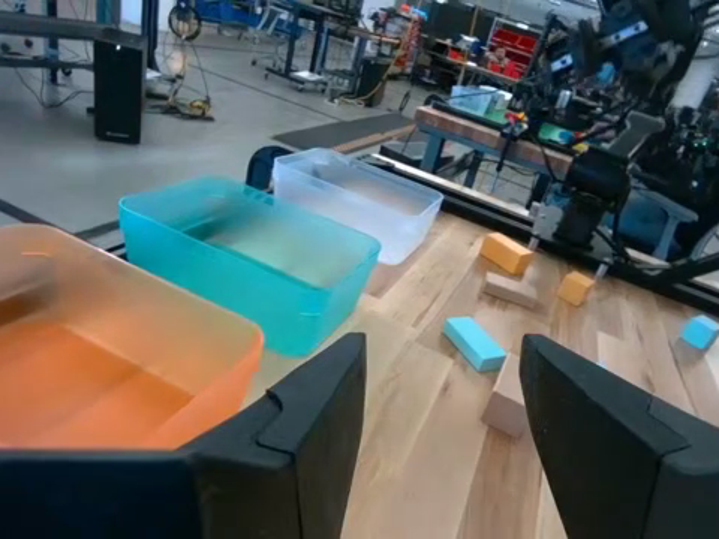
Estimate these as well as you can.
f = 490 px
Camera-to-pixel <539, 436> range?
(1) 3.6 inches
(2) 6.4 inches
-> 1
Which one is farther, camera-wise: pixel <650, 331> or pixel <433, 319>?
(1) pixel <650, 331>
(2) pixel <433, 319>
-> 1
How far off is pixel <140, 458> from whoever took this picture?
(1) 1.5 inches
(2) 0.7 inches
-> 1
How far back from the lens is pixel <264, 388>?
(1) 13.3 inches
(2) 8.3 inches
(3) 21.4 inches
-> 1
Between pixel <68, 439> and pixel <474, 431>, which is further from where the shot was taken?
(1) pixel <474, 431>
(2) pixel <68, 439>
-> 1
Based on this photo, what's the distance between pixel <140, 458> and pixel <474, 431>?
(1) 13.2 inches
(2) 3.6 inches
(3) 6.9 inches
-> 1
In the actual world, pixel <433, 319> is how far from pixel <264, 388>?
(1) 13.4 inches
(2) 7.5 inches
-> 2
